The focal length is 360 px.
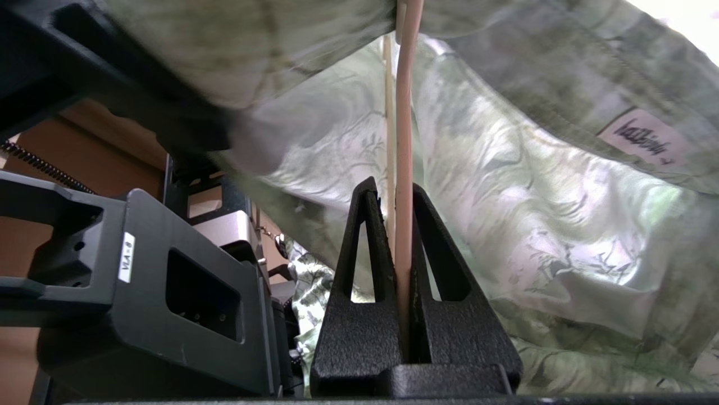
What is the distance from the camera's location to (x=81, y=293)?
240mm

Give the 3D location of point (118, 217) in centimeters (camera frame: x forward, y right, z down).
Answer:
(28.9, -19.7, 1.1)

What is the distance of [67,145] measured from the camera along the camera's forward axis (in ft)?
4.94

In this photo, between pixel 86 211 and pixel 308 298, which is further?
pixel 308 298

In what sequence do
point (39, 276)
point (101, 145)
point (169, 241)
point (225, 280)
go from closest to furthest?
point (39, 276) → point (169, 241) → point (225, 280) → point (101, 145)

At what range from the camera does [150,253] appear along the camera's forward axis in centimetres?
30.6

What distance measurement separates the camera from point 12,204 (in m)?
0.26

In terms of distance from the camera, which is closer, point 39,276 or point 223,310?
point 39,276

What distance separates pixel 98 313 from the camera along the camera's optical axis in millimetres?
247

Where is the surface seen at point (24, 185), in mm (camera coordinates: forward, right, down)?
(252, -238, -13)

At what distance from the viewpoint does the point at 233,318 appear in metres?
0.44

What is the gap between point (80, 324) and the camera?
245 millimetres

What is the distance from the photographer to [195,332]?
0.33m

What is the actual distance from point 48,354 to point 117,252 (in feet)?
0.26

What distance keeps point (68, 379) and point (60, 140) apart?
1656 millimetres

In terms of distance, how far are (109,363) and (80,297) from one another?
0.06m

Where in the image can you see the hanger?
(403,140)

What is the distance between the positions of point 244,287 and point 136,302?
20.8 cm
